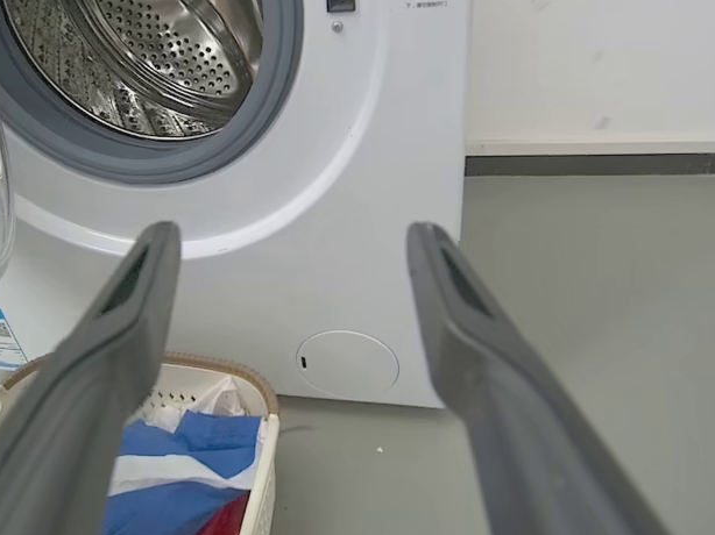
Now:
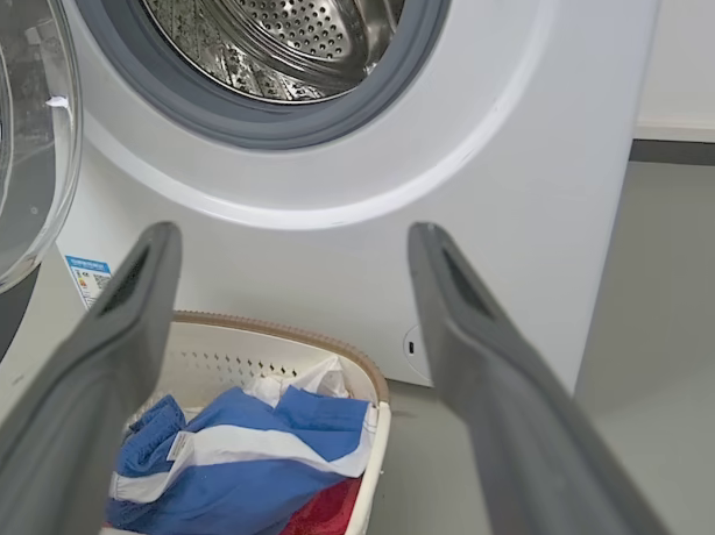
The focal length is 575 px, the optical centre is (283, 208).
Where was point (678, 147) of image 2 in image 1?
[536, 160]
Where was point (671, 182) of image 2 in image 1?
[530, 194]
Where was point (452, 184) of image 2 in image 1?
[319, 206]
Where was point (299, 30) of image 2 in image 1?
[188, 70]
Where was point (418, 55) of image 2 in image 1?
[279, 91]
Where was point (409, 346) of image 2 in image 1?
[302, 360]
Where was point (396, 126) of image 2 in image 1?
[267, 156]
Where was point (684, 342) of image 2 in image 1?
[550, 335]
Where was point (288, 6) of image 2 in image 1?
[175, 47]
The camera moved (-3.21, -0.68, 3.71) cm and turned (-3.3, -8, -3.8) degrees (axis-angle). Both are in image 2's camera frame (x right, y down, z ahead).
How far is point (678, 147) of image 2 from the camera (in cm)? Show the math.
In image 1: (536, 160)
Lens distortion: small
Without the rotation = (536, 160) rotated by (3.3, 8, 3.8) degrees = (645, 143)
Parallax in x = 645 - 678 = -33 px
Pixels from centre = 645 - 283 = 362 px
Depth = (focal length * move right - pixels from centre * move ahead) / parallax = (575 * (-3.21) - 362 * 3.71) / (-33) = (-1845.75 - 1343.02) / (-33) = -3188.77 / (-33) = 96.6 cm
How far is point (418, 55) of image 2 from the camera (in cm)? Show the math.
In image 1: (279, 91)
Lens distortion: small
Without the rotation = (279, 91) rotated by (3.3, 8, 3.8) degrees = (369, 57)
Parallax in x = 369 - 418 = -49 px
Pixels from centre = 369 - 283 = 86 px
Depth = (focal length * move right - pixels from centre * move ahead) / parallax = (575 * (-3.21) - 86 * 3.71) / (-49) = (-1845.75 - 319.06) / (-49) = -2164.81 / (-49) = 44.2 cm
